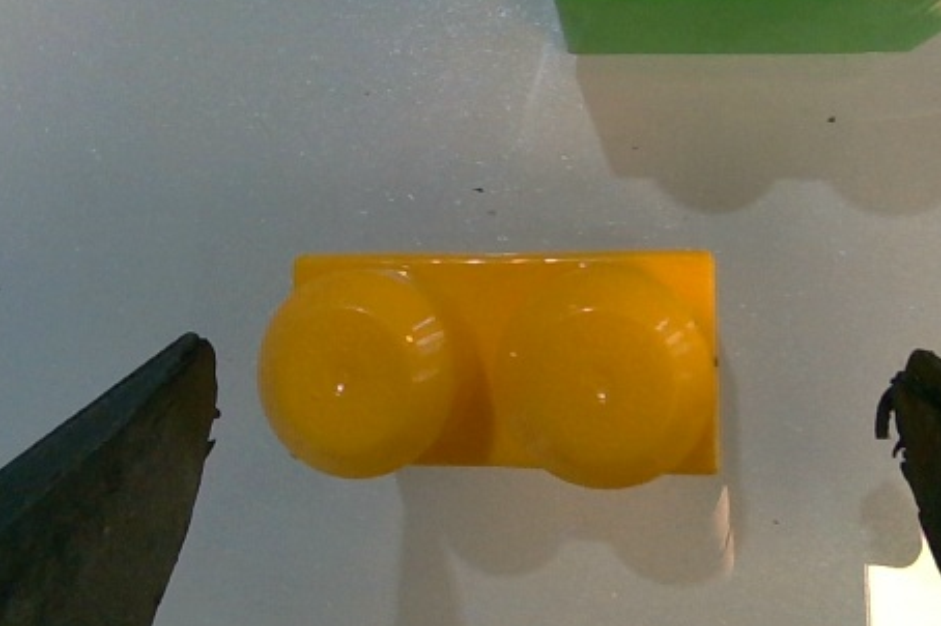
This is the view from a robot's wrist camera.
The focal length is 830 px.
Alignment to the yellow block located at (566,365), two components please: lateral and vertical.

right: 0.2 centimeters, up: 0.2 centimeters

how far away is the yellow block from the camera in this shot

roughly 10.0 centimeters

